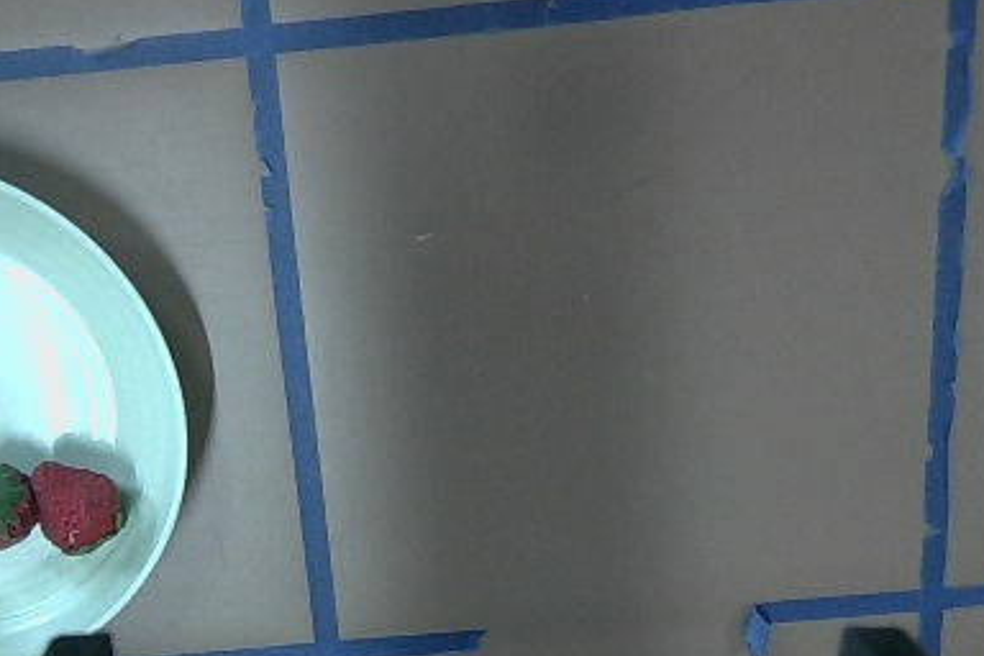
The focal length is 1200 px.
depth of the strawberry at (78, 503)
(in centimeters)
42.5 cm
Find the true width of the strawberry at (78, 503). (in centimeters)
2.9 cm
